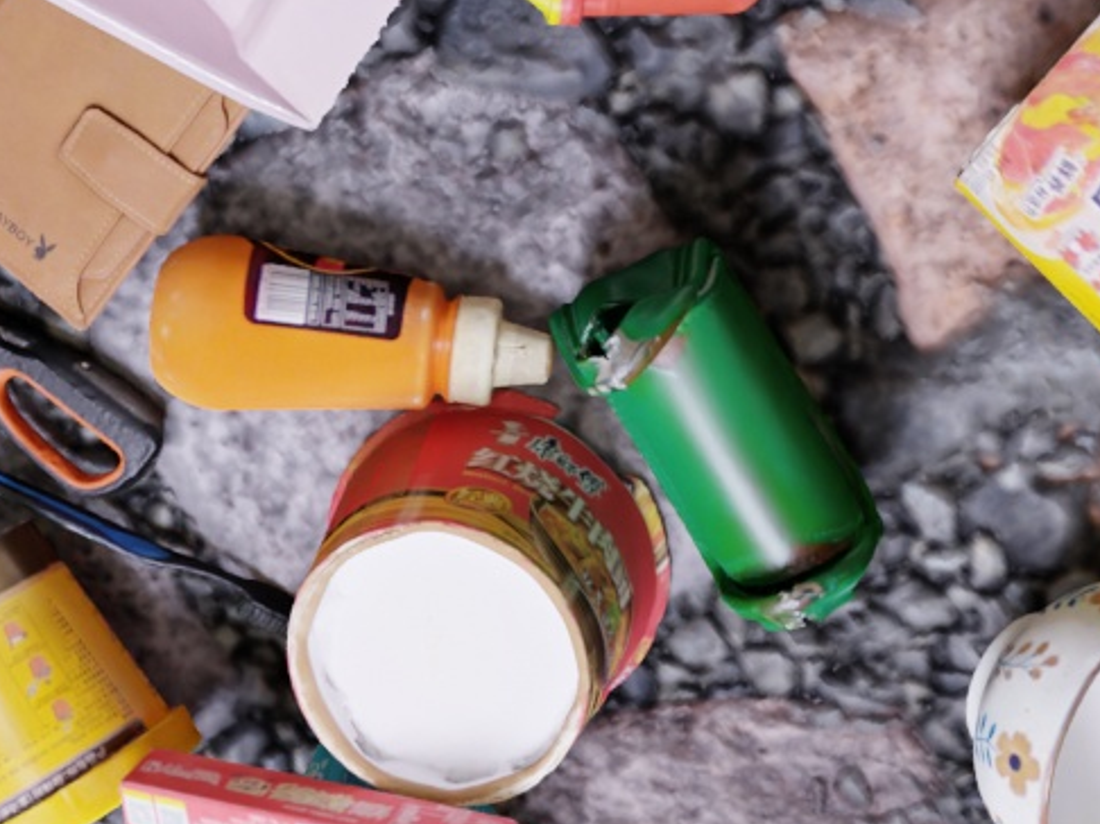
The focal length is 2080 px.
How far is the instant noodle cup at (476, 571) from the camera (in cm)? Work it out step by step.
Edge pixels: (500, 391), (497, 802)
True size ≈ 15.2 cm
Size in the image = √((500 - 497)² + (802 - 391)²) = 411 px
Distance = focal length · true size / size in the image = 2080 · 15.2 / 411 = 76.9 cm
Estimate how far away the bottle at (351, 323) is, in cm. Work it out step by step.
Edge pixels: (149, 338), (548, 338)
True size ≈ 15.0 cm
Size in the image = 548 - 149 = 399 px
Distance = focal length · true size / size in the image = 2080 · 15.0 / 399 = 78.2 cm
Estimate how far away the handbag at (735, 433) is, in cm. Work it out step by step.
Edge pixels: (614, 272), (839, 606)
True size ≈ 14.0 cm
Size in the image = √((839 - 614)² + (606 - 272)²) = 403 px
Distance = focal length · true size / size in the image = 2080 · 14.0 / 403 = 72.3 cm
